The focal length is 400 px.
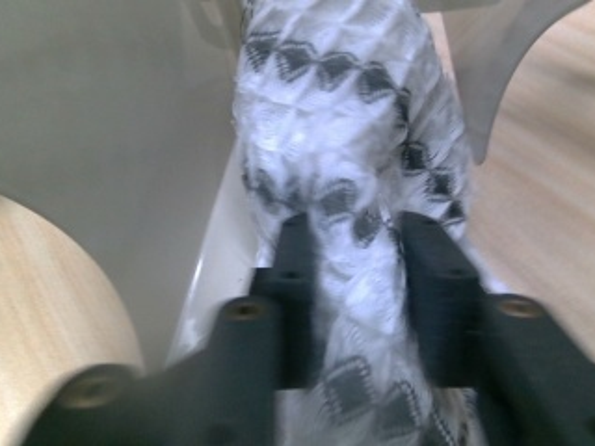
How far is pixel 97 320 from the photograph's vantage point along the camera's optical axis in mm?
139

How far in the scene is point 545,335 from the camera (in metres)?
0.06

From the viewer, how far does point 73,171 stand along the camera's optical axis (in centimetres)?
9.1

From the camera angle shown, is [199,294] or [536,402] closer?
[536,402]

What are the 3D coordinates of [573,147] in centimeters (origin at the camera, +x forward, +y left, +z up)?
(13.8, -9.9, 2.7)

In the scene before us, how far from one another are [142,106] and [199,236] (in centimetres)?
4.8

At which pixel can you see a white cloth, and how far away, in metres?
(346, 119), 0.091 metres

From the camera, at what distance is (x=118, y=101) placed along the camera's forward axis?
10.3 cm

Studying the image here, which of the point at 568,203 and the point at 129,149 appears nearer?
the point at 129,149

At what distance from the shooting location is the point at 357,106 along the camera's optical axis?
3.62 inches

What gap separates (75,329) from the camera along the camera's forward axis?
0.14 metres

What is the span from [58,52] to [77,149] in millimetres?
20

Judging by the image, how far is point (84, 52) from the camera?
9.2 cm

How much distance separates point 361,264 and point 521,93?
0.12 m

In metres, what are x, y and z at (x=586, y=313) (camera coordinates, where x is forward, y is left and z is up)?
(0.112, -0.084, -0.026)

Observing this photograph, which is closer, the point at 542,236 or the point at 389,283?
the point at 389,283

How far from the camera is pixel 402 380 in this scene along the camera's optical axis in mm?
75

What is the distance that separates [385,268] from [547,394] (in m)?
0.04
